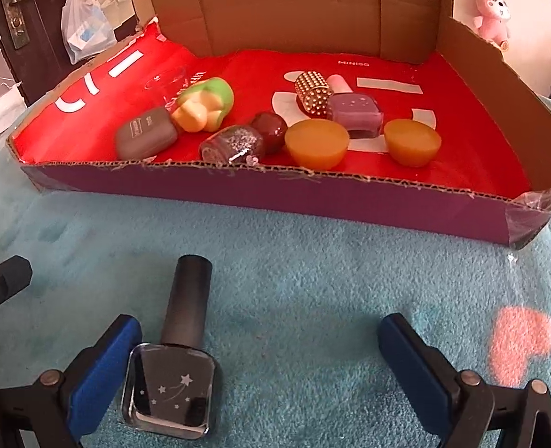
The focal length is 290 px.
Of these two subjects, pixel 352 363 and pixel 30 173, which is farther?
pixel 30 173

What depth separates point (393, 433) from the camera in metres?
0.081

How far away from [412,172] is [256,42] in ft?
0.864

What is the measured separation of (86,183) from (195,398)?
15.8 centimetres

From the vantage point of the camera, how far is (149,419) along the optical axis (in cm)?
7.5

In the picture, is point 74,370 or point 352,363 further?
point 352,363

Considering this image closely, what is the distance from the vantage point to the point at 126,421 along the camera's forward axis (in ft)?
0.246

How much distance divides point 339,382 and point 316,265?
0.054 meters

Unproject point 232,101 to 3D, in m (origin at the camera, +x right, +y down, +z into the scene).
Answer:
(-0.030, -0.090, 0.197)

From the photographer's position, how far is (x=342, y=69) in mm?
269

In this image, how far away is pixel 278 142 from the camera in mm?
167

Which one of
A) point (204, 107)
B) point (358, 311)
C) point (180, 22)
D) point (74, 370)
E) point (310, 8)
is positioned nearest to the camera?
point (74, 370)

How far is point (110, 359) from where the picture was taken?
7.6 cm

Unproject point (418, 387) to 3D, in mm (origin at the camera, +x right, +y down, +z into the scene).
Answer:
(46, 50, 72)

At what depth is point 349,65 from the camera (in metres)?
0.276

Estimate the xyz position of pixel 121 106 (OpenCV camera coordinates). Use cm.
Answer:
(-15.1, -11.9, 24.1)

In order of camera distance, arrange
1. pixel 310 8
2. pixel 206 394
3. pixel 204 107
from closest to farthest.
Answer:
pixel 206 394 < pixel 204 107 < pixel 310 8

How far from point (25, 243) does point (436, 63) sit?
42.3cm

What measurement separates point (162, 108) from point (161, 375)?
7.56 inches

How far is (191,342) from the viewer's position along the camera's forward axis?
10.0 cm

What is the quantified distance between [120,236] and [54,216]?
80mm

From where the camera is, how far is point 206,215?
15.7cm

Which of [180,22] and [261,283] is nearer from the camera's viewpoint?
[261,283]
